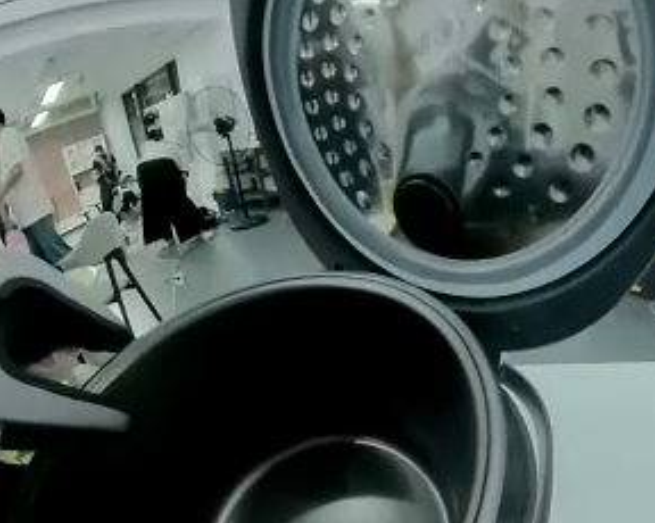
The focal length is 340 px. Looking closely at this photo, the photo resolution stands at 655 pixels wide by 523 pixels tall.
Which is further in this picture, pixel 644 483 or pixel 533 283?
pixel 644 483

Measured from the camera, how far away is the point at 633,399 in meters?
0.31

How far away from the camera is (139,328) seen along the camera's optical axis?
7.423 feet

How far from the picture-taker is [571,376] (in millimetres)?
377

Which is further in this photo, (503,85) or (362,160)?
(362,160)

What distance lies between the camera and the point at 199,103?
428.5 centimetres

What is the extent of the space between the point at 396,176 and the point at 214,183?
15.058 ft

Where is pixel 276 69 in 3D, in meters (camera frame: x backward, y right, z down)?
(-0.232, -0.037, -0.125)

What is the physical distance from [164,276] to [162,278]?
0.138 feet

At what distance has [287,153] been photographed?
0.26m

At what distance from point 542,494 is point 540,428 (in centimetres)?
4.4

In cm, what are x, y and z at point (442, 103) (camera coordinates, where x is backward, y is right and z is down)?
(-16.7, 5.2, -8.1)

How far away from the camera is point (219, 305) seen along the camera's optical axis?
189mm

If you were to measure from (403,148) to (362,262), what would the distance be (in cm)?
8.2

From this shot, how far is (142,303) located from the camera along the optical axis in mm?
2581

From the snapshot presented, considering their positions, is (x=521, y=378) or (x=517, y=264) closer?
(x=517, y=264)

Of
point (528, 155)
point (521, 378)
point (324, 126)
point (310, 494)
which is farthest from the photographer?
point (324, 126)

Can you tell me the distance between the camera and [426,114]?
6.96 inches

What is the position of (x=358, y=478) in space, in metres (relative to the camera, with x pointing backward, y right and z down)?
(-0.160, 0.011, 0.115)

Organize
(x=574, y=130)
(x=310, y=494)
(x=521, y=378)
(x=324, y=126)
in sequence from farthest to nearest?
(x=324, y=126), (x=521, y=378), (x=310, y=494), (x=574, y=130)

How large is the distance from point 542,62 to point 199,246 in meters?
3.62

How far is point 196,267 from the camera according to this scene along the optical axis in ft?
9.99

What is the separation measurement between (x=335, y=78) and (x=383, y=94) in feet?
0.12
